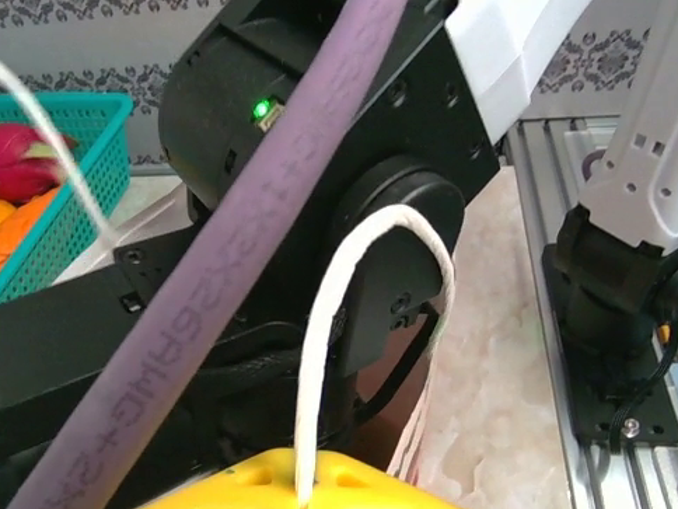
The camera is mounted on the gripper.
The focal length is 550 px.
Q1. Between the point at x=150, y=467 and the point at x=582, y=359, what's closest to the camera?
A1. The point at x=150, y=467

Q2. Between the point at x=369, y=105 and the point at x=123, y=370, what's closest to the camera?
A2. The point at x=123, y=370

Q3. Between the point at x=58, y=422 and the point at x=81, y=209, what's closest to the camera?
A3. The point at x=58, y=422

